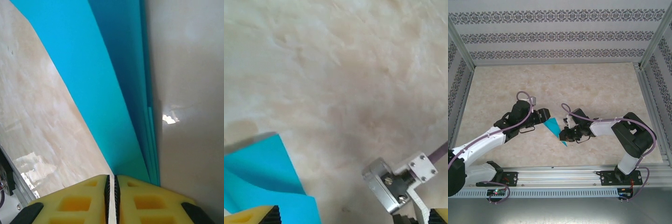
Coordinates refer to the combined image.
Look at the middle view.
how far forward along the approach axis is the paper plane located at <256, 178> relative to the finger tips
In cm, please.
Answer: 10.6 cm
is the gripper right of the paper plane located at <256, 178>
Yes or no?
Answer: Yes
